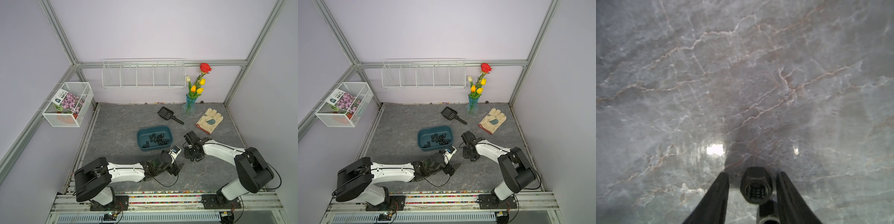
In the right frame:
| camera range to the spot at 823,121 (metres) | 0.081 |
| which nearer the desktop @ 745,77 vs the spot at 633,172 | desktop @ 745,77 |
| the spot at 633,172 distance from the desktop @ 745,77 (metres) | 0.114 |
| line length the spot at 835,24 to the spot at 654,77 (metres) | 0.115 |
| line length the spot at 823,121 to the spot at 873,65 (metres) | 0.041 |
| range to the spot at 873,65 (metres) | 0.070 |
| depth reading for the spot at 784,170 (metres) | 0.092 |
